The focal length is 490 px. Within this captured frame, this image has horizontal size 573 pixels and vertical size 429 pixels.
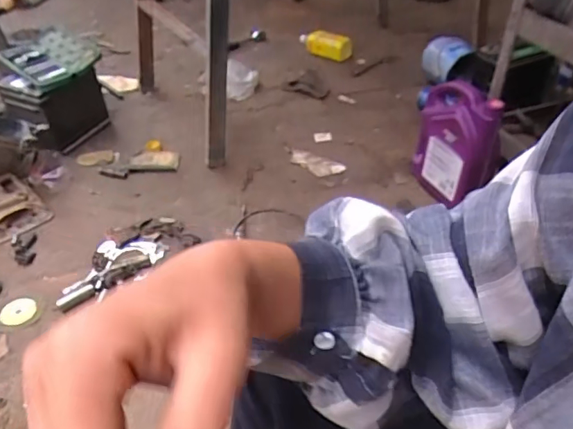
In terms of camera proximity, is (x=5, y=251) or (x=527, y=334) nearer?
(x=527, y=334)

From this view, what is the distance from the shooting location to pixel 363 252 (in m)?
0.31

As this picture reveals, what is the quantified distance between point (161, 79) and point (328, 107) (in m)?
0.50

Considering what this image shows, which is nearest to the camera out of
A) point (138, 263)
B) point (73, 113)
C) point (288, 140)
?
point (138, 263)

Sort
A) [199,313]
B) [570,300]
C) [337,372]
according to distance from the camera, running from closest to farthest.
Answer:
[199,313] < [570,300] < [337,372]

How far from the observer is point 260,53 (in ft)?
5.55

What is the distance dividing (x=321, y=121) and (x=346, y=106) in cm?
11.6

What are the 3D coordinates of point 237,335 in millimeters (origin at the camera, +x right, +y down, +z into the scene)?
(-18, 45, 185)

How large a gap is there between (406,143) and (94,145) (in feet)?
2.74

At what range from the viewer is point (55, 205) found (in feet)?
3.75

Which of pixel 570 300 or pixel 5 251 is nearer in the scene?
pixel 570 300

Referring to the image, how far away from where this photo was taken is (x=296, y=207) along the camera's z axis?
3.878 feet

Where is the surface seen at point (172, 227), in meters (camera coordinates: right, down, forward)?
(-0.250, 0.028, 1.096)

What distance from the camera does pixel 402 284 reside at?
28.8 centimetres

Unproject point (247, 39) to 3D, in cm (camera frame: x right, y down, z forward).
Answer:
(-12.8, -57.0, 160.9)

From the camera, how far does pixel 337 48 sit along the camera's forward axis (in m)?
1.64

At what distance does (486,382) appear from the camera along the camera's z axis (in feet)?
1.09

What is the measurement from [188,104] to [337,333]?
3.777 ft

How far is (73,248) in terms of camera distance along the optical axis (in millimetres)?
1075

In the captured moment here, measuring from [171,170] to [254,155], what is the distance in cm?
21.8

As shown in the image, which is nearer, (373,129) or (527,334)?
(527,334)

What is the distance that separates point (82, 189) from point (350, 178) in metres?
0.66

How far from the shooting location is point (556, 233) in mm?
270
